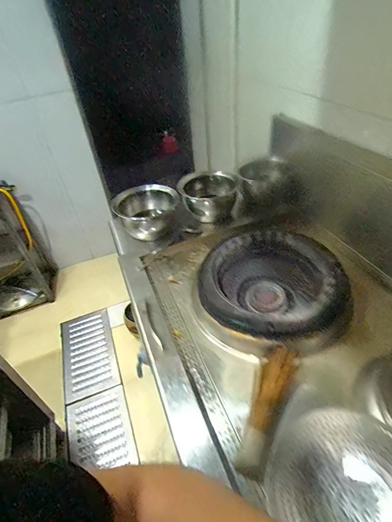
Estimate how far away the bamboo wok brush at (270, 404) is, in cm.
69.9
